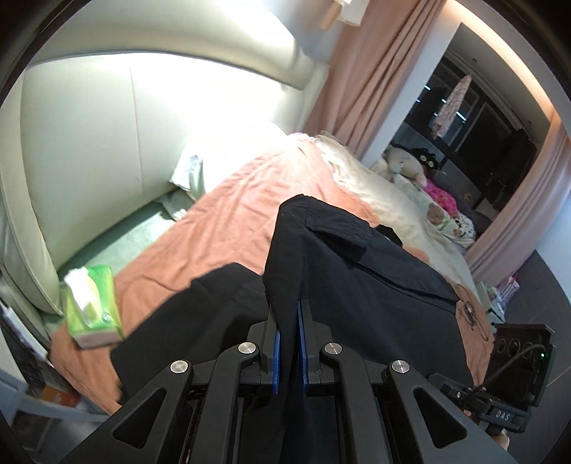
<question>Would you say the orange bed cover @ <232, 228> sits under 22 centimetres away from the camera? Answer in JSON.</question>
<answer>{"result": false}</answer>
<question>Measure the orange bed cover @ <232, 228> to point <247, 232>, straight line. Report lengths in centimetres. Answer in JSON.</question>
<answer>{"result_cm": 3.6}</answer>
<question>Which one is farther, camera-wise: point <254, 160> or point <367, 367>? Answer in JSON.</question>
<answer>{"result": "point <254, 160>"}</answer>
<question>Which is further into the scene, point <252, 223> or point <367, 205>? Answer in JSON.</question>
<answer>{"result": "point <367, 205>"}</answer>
